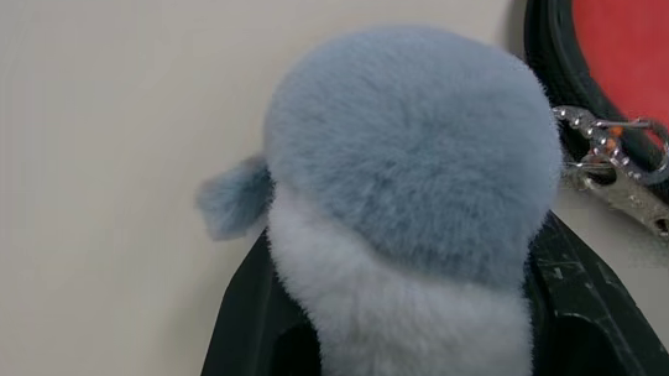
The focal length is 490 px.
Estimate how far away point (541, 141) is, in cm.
7.1
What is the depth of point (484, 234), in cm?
6.5
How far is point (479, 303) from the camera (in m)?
0.063
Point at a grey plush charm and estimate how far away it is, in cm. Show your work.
Position in the image: (413, 153)
Edge pixels: (303, 308), (554, 123)
Size in the image = √((554 − 303)² + (308 − 123)²) = 312 px
Real size ≈ 4.6 cm
Depth = focal length × real size / size in the image = 490 × 4.6 / 312 = 7.2 cm
